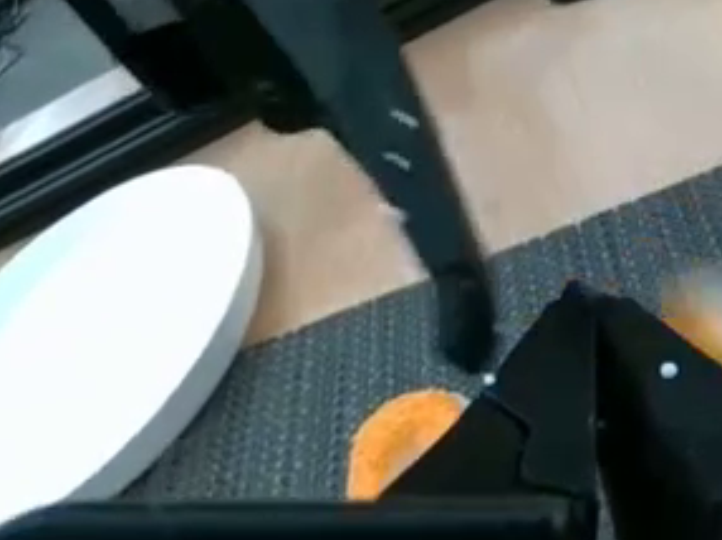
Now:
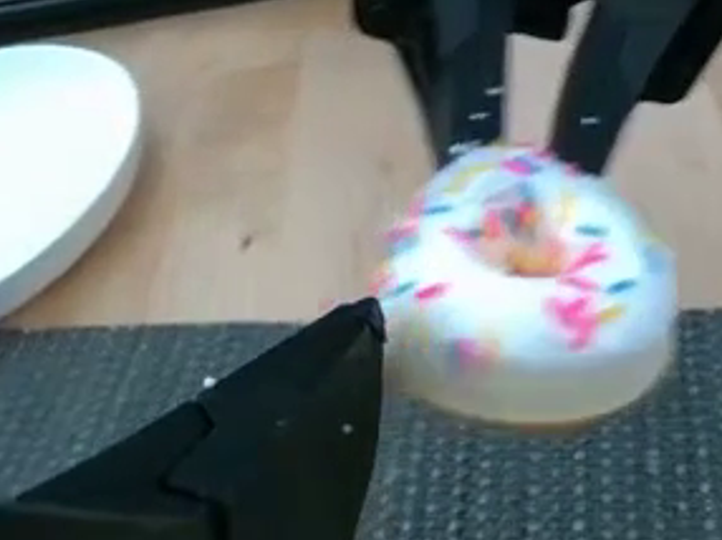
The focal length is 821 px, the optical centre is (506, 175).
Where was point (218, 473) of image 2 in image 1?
on the gripper
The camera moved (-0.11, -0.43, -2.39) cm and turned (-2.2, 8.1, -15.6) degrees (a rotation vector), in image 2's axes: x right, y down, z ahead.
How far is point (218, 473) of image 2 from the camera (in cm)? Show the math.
In image 1: it moves with the camera, so can't triangulate
Depth by eye: about 6.2 cm
